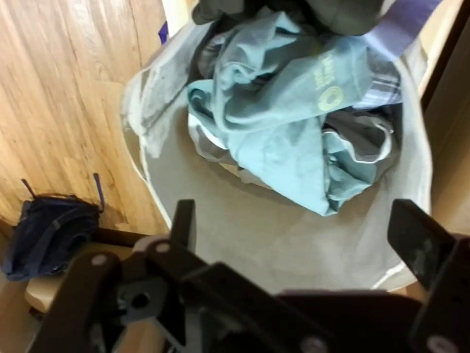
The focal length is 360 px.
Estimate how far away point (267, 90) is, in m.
0.316
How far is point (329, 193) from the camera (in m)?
0.480
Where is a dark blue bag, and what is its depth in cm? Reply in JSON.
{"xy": [51, 235], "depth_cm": 176.9}
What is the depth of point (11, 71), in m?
1.401
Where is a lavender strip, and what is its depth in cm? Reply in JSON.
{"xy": [401, 29], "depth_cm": 27.0}
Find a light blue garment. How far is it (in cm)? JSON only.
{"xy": [274, 142], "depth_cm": 40.0}
